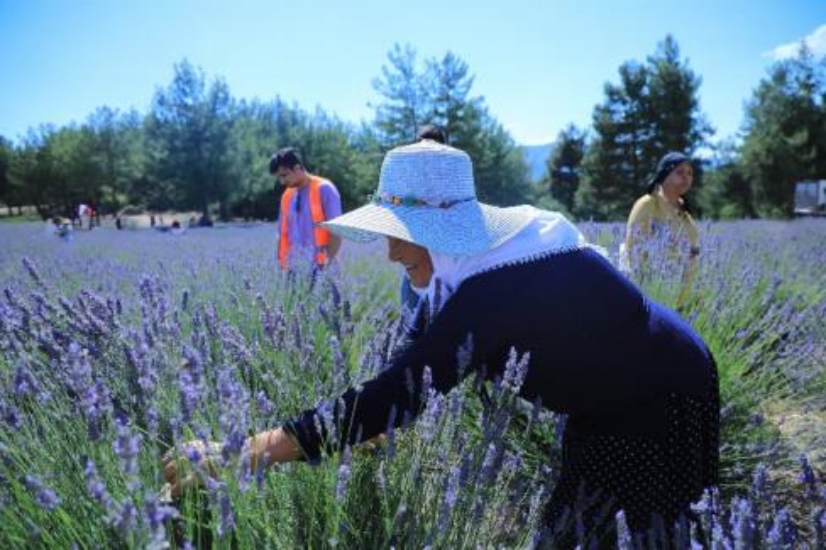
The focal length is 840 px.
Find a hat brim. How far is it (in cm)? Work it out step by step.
Position in the image: (435, 225)
Opposite edges: (322, 224), (525, 225)
Size in pixels = sqrt((525 - 322)^2 + (225 - 224)^2) = 203 px
Physical size ≈ 41.2 cm
Distance = focal length * physical size / size in pixels = 840 * 41.2 / 203 = 170.5 cm
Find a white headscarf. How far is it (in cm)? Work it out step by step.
Position in the image: (506, 253)
Opposite edges: (429, 286), (572, 225)
Size in pixels = sqrt((572 - 429)^2 + (286 - 225)^2) = 155 px
Physical size ≈ 31.8 cm
Distance = focal length * physical size / size in pixels = 840 * 31.8 / 155 = 172.3 cm
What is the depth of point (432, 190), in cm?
175.7
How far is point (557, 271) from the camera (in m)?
1.672
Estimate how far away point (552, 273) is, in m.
1.668
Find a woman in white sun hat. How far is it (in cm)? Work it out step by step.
Position in the image: (540, 319)
Opposite edges: (327, 222), (713, 461)
Size in pixels = sqrt((713 - 327)^2 + (461 - 222)^2) = 454 px
Physical size ≈ 93.9 cm
Distance = focal length * physical size / size in pixels = 840 * 93.9 / 454 = 173.7 cm
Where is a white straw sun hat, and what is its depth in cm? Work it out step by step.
Position in the image: (430, 205)
Opposite edges: (325, 222), (532, 217)
Size in pixels = sqrt((532 - 325)^2 + (222 - 217)^2) = 207 px
Physical size ≈ 43.0 cm
Distance = focal length * physical size / size in pixels = 840 * 43.0 / 207 = 174.5 cm
